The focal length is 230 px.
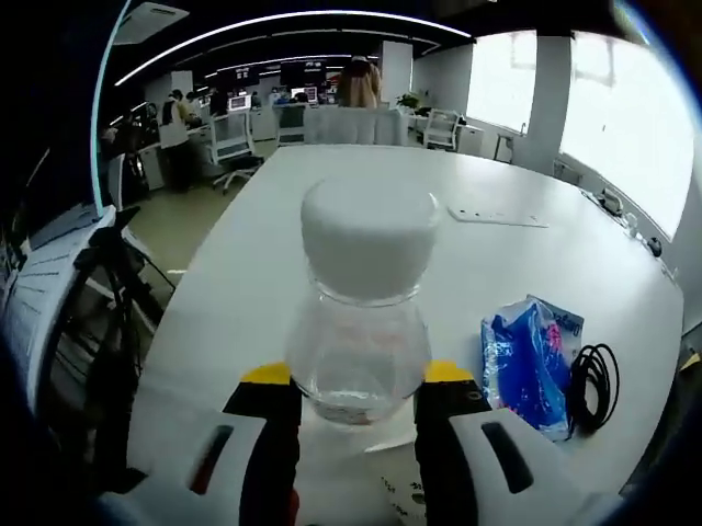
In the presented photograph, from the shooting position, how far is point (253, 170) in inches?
97.48

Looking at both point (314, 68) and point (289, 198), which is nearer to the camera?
point (289, 198)

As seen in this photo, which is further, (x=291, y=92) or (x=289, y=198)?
(x=291, y=92)

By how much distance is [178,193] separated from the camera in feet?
8.027

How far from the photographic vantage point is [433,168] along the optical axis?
0.650m

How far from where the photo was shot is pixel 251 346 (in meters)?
0.198

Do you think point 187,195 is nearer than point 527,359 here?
No

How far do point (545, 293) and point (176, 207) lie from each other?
10.371 feet

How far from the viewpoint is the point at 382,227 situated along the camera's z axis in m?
0.043

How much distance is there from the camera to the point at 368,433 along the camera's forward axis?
14.5cm

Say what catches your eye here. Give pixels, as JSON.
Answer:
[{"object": "clear white-capped bottle", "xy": [359, 319]}]

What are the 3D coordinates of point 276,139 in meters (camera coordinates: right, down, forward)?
(-0.954, -1.441, 2.346)

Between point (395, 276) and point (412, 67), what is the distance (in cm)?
656.2

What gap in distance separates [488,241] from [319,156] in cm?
57.9

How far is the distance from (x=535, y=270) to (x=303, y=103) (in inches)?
106.54

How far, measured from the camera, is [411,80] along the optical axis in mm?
4430

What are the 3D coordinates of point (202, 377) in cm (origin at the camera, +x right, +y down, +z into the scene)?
(-14.8, 11.0, 16.4)

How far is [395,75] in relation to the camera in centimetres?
430.3
